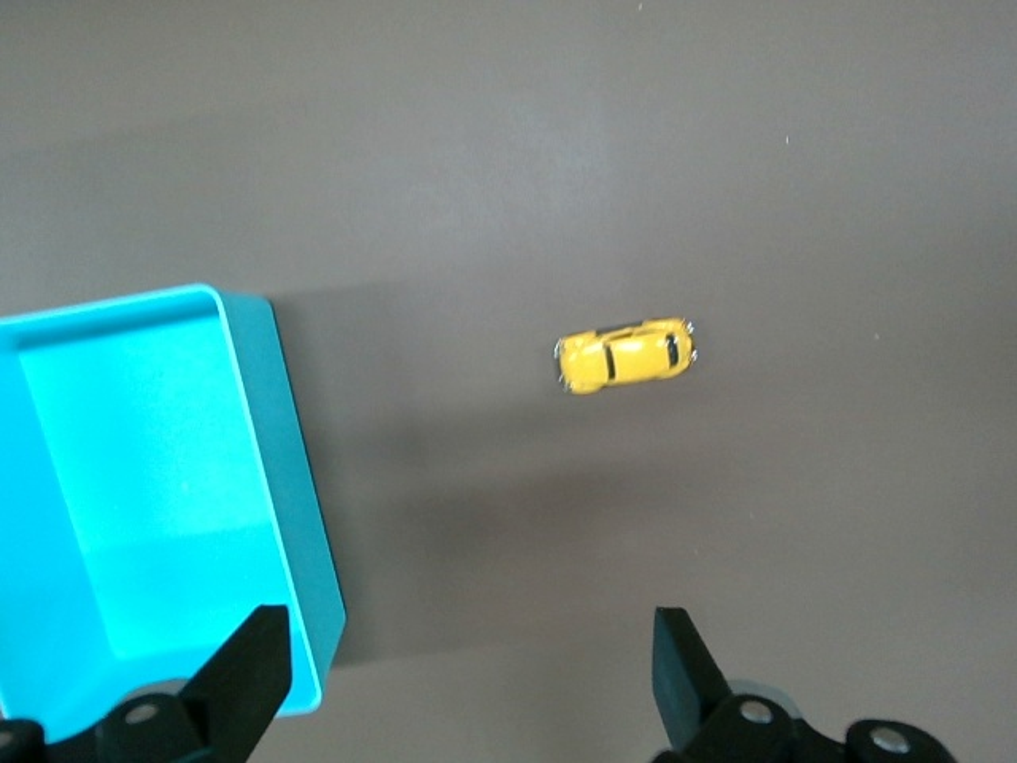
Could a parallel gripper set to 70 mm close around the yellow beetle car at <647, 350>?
yes
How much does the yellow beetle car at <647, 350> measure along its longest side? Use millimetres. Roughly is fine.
106
